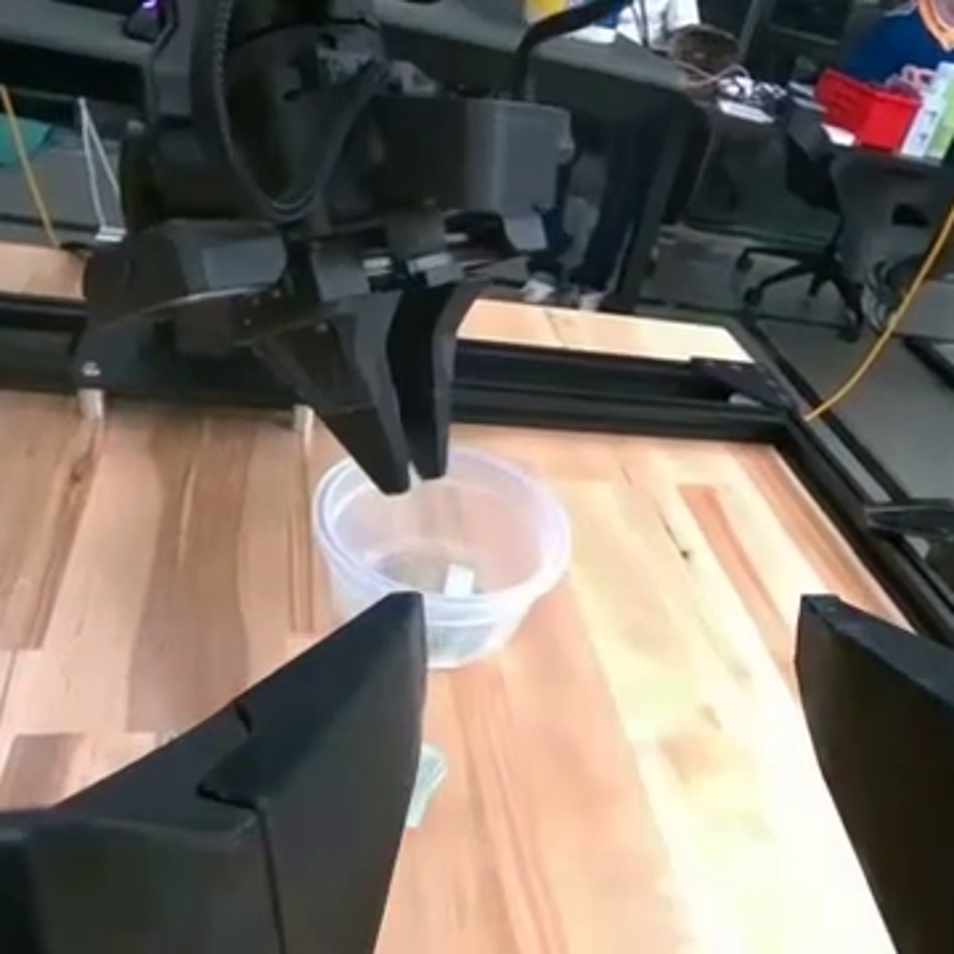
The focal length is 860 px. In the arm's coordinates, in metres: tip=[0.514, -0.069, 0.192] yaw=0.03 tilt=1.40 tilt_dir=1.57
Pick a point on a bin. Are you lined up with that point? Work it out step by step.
Bin: at (443, 541)
Going straight down, the gripper lands: below the picture
Error right in the picture ≈ -0.026 m
Error up in the picture ≈ 0.245 m
Picture right, in the arm's axes = (cos(yaw), sin(yaw)) = (cos(0.03), sin(0.03)) = (1.000, 0.030)
Picture up, in the arm's axes = (-sin(yaw), cos(yaw)) = (-0.030, 1.000)
Move = error right × picture right + error up × picture up = -0.026 × (1.000, 0.030) + 0.245 × (-0.030, 1.000) = (-0.033, 0.244) m
Target = tip + move = (0.514, -0.069) + (-0.033, 0.244) = (0.481, 0.175) m
Length of the move = √((-0.033)² + 0.244²) = 0.246 m
Lined up (within 0.02 m)? 0.246 ≥ 0.02, so no
